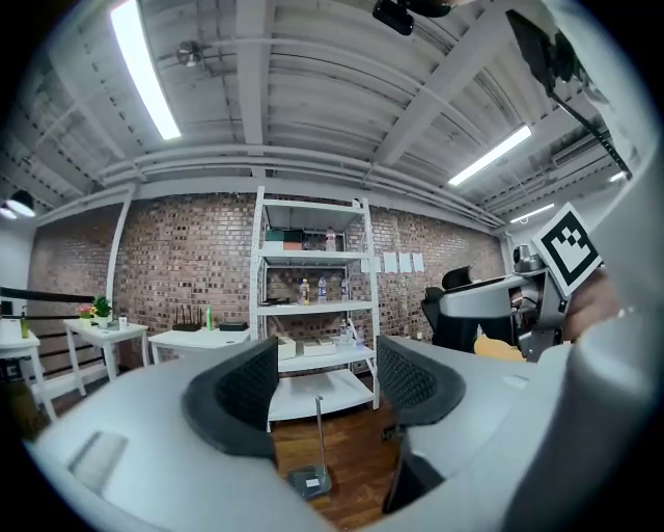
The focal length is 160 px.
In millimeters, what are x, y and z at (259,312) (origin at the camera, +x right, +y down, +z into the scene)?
(-478, 336, 973)

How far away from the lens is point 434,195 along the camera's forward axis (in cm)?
218.3

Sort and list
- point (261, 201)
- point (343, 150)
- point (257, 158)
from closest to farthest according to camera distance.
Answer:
point (261, 201)
point (257, 158)
point (343, 150)

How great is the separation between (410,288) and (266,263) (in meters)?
1.952

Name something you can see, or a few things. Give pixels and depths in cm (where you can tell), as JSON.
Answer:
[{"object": "white table", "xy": [197, 338], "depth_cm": 96.4}, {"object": "dustpan", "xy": [310, 483]}, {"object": "wood floor", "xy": [358, 463]}, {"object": "brick wall", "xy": [175, 270]}]

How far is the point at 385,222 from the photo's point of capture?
2.223m

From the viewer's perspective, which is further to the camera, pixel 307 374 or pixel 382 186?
pixel 382 186

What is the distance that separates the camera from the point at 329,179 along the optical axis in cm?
207.3

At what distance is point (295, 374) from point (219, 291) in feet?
3.936

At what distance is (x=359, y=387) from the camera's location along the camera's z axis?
1227 millimetres

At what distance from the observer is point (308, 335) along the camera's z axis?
1603 millimetres

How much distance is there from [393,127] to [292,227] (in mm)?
1665

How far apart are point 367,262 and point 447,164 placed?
82.93 inches

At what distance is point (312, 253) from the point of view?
1.148 m

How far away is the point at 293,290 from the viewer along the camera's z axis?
5.421ft

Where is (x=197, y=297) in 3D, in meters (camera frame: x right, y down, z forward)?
(-1.404, 0.374, 1.335)

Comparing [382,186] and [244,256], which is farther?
[382,186]

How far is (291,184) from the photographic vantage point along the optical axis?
1.891 m
